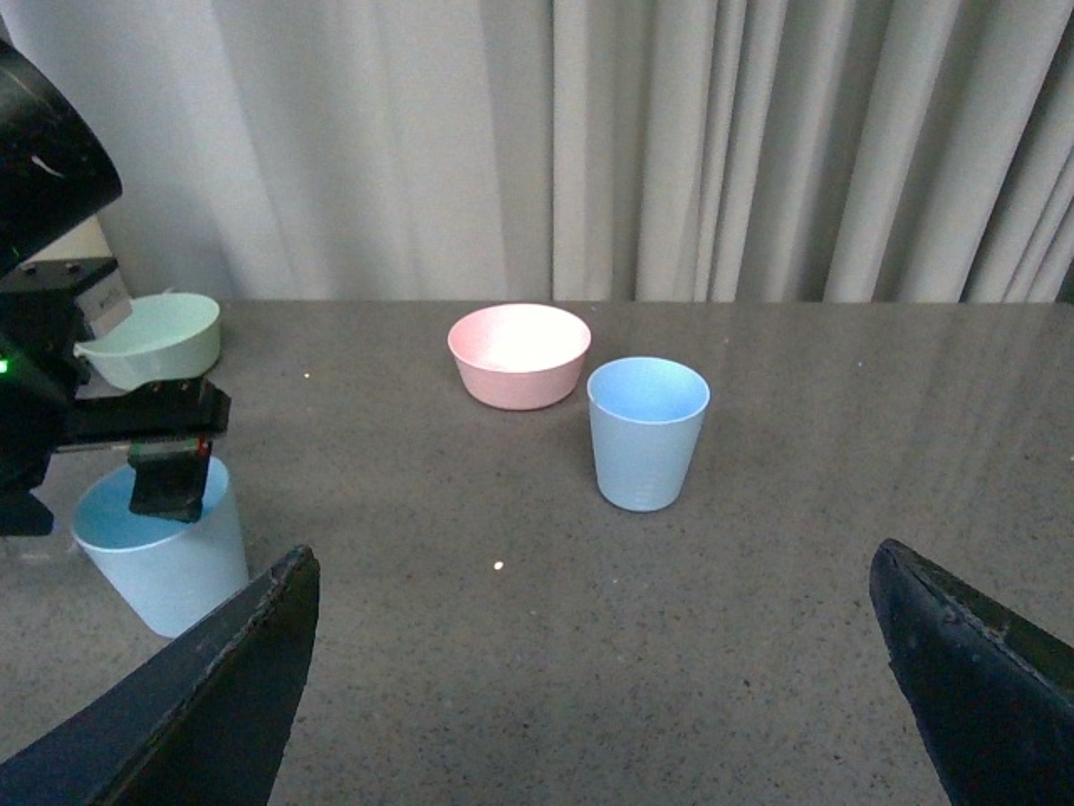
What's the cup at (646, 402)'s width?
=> 6.5cm
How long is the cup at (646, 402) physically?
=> 10.4cm
